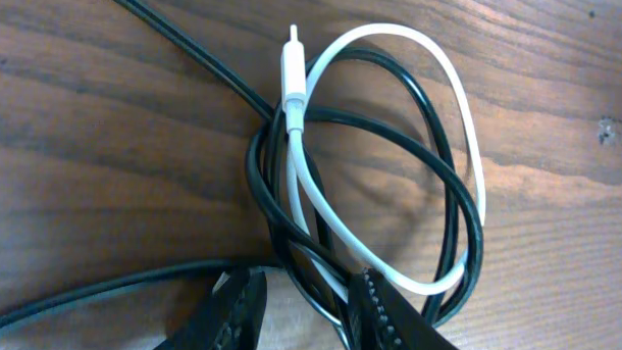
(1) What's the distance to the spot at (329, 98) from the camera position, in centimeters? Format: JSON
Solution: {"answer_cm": 11.4}
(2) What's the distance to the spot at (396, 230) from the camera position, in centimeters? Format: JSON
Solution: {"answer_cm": 12.9}
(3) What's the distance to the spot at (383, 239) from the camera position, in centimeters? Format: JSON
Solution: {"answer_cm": 12.7}
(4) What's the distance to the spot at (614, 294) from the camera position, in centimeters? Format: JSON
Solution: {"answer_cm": 20.2}
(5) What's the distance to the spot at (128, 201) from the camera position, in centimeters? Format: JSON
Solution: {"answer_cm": 9.0}
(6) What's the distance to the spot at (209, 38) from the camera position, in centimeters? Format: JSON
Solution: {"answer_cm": 9.6}
